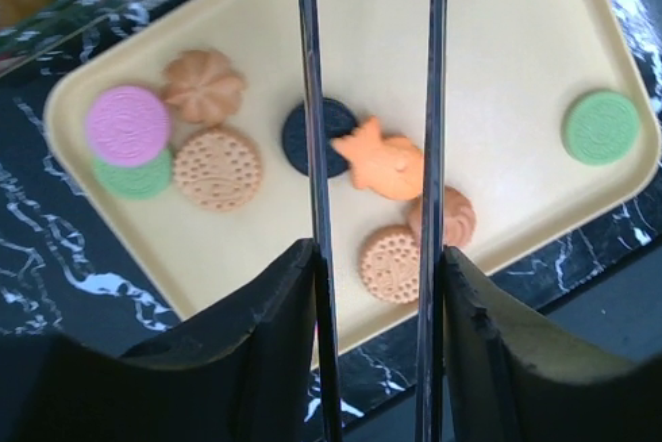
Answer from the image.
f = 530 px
the pink cookie @ (129,119) - width - 4 centimeters
range the pale yellow tray @ (537,42) to the pink cookie @ (129,119) - 23 centimeters
